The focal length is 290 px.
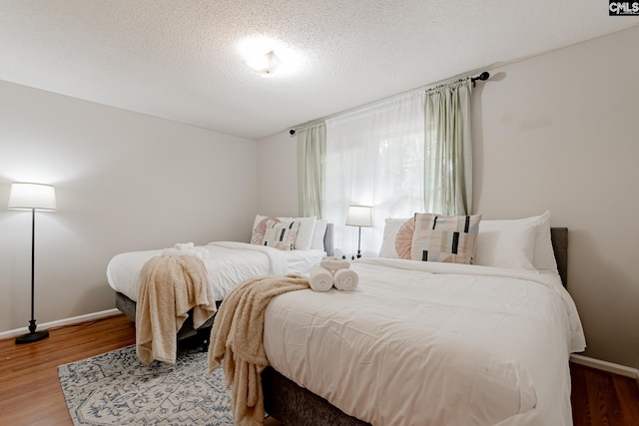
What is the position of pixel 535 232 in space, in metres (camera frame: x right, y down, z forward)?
(1.60, 0.15, 2.14)

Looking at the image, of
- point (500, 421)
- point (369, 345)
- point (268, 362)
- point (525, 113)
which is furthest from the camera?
point (525, 113)

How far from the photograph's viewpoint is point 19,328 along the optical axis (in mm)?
2838

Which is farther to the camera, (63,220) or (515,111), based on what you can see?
(63,220)

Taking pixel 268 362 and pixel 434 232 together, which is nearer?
pixel 268 362

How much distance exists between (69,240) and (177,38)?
8.30ft

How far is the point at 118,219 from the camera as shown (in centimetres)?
348

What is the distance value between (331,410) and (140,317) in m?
1.63

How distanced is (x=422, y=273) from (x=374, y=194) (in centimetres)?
157

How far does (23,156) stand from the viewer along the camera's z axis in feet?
9.50

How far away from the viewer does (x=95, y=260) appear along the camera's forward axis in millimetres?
3309

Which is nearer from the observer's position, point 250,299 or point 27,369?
point 250,299

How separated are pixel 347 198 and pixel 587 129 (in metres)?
2.28

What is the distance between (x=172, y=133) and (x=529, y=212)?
4.22m

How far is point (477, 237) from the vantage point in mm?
2266

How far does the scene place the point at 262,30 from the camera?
80.6 inches

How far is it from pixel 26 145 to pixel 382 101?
3749 mm

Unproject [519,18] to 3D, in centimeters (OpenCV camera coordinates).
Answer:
(135, -131, 195)

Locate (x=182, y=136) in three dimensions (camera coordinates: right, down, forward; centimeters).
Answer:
(-193, -108, 406)

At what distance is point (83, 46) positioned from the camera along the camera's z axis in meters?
2.23

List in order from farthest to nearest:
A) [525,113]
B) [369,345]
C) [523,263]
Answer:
[525,113] → [523,263] → [369,345]

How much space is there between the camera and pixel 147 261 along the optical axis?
2.30 m

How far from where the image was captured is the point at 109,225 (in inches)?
134
